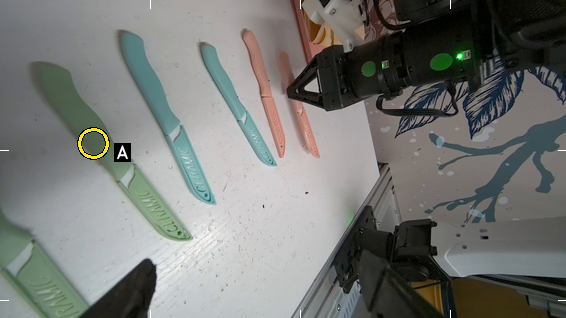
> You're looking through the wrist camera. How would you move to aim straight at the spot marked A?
12.9 centimeters to the left and 1.3 centimeters up
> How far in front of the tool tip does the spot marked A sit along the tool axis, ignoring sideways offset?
Roughly 8.7 centimeters
